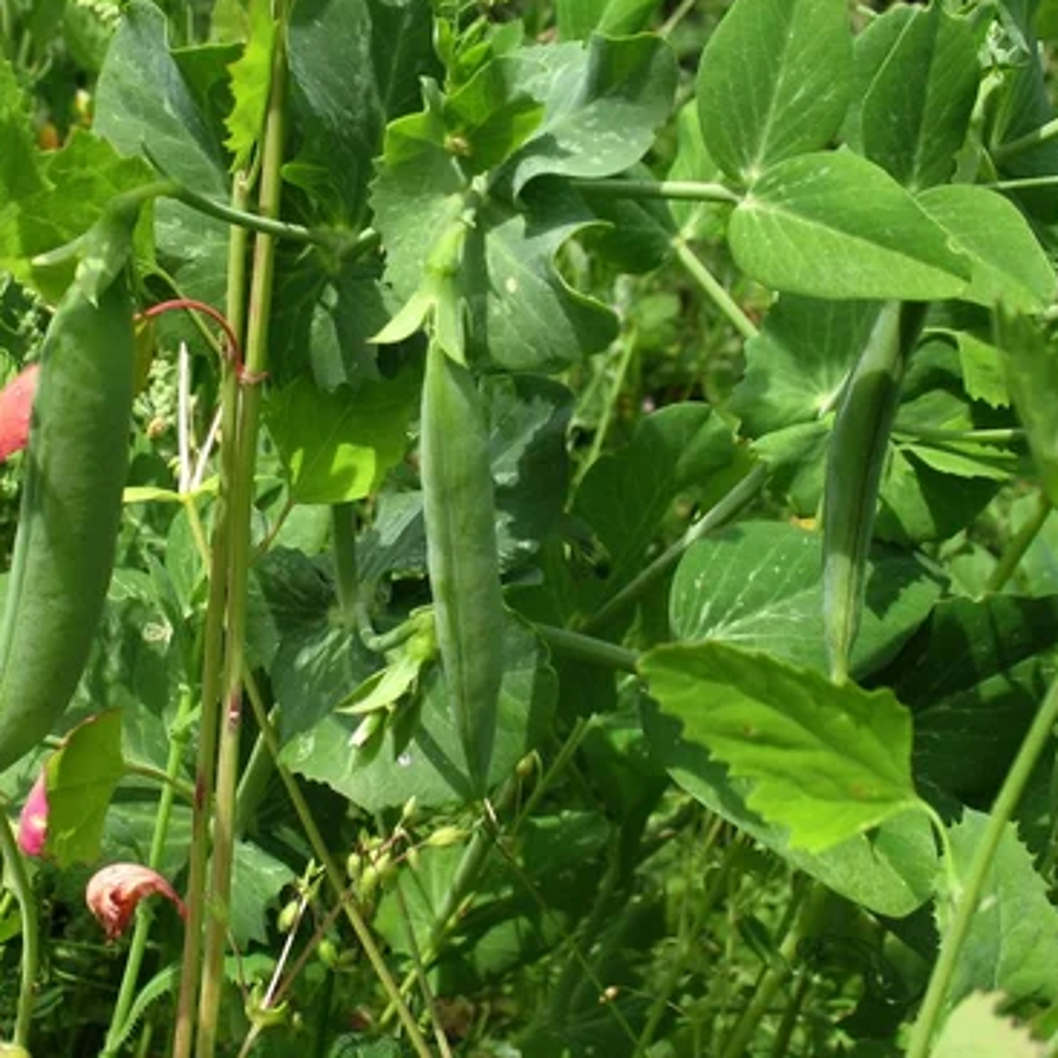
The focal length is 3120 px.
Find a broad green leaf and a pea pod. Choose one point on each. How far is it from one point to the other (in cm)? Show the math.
Broad green leaf: pixel (791, 739), depth ≈ 48.3 cm
Pea pod: pixel (61, 520), depth ≈ 51.9 cm
Gap across the image ≈ 12.1 cm
Depth gap = 51.9 - 48.3 = 3.6 cm
Total distance = √(gap across the image² + depth gap²) = √(12.1² + 3.6²) = 12.6 cm
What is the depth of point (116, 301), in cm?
51.4
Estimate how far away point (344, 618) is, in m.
0.628
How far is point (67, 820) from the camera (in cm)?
56.2
